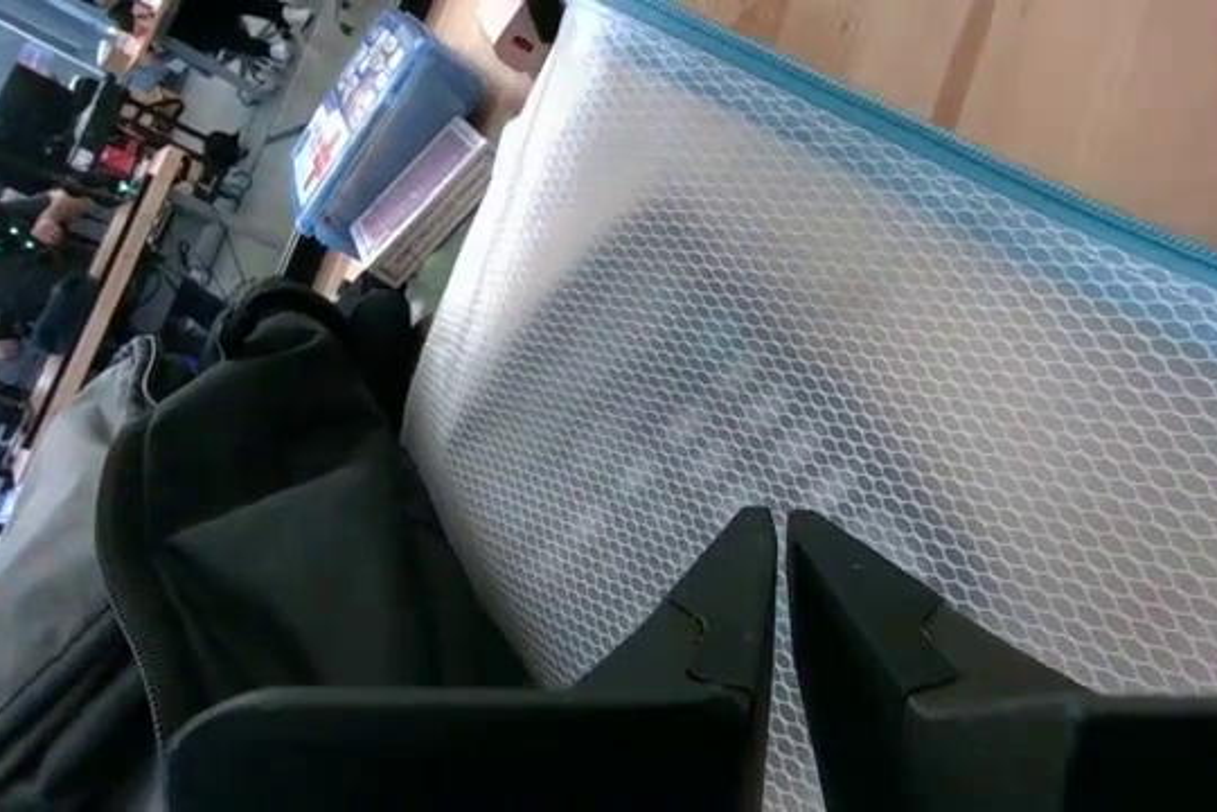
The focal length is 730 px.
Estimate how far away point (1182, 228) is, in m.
0.163
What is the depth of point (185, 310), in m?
2.856
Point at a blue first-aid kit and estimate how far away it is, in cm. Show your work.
Location: (411, 89)
Opposite edges: (296, 224), (441, 45)
Apparent size = √((441 − 296)² + (224 − 45)²) = 230 px
Actual size ≈ 13.1 cm
Depth = focal length × actual size / apparent size = 730 × 13.1 / 230 = 41.6 cm
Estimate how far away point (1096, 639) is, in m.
0.147
